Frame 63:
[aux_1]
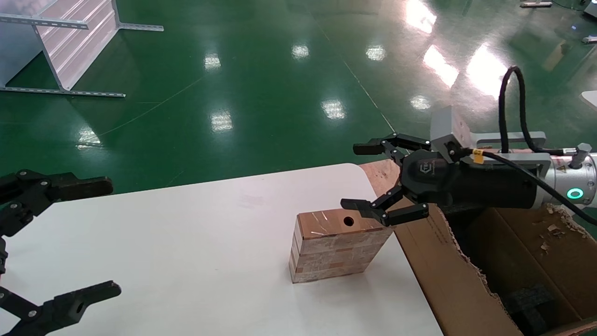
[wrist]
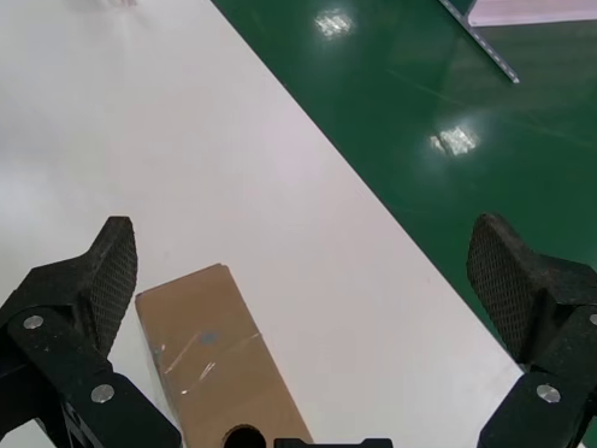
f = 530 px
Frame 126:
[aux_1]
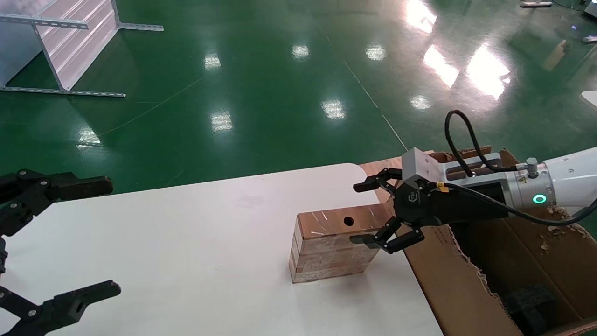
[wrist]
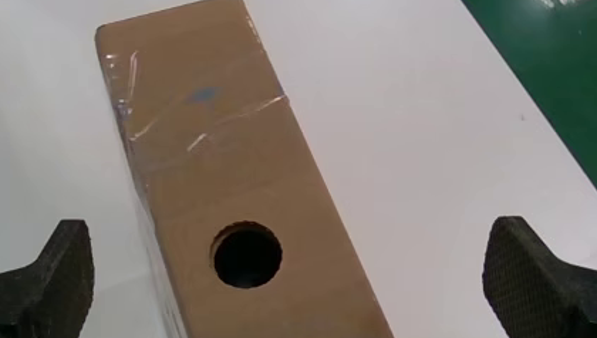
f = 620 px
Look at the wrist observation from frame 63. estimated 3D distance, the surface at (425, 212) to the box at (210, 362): 132.0 centimeters
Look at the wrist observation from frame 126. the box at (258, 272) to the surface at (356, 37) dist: 36.4 centimeters
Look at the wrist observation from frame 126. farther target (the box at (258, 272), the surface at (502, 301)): the box at (258, 272)
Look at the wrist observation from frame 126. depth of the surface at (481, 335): 40.3 centimeters
